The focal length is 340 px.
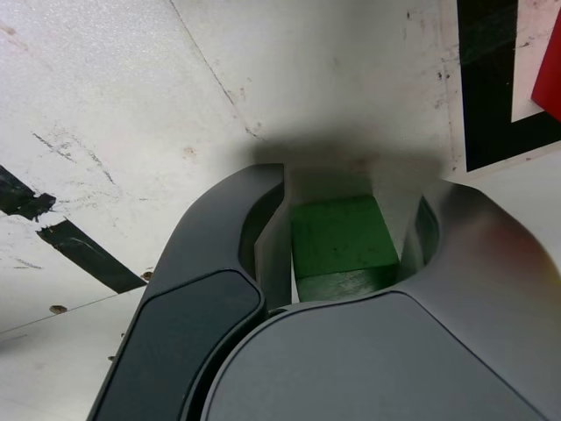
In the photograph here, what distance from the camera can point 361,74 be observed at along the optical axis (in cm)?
11.4

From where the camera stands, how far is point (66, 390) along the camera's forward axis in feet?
0.908

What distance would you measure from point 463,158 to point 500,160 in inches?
0.66

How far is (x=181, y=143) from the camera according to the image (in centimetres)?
12.8

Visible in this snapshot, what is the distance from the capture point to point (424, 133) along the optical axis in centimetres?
13.0

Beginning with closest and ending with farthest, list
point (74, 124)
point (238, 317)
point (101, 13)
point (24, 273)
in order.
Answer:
point (238, 317) < point (101, 13) < point (74, 124) < point (24, 273)

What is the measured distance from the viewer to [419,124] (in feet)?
0.417

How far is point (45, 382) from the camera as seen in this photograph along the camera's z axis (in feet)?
0.867

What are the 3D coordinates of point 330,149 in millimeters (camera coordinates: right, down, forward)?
(21, -24, 133)

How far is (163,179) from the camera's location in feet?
0.454

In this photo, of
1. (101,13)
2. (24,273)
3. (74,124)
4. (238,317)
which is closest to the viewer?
(238,317)

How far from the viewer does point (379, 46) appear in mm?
108

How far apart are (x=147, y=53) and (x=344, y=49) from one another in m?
0.062

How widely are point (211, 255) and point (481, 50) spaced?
4.22 inches

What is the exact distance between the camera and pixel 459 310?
0.060 metres

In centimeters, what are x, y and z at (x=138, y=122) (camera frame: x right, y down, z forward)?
(-5.0, -3.1, 12.1)

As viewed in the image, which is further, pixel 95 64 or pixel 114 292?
pixel 114 292

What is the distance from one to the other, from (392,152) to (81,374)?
0.274m

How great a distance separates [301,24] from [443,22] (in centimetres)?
4.3

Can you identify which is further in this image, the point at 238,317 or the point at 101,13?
the point at 101,13

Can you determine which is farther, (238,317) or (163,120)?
(163,120)

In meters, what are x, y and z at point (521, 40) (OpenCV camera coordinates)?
(0.078, -0.054, 0.109)

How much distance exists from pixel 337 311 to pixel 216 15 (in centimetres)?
9.0
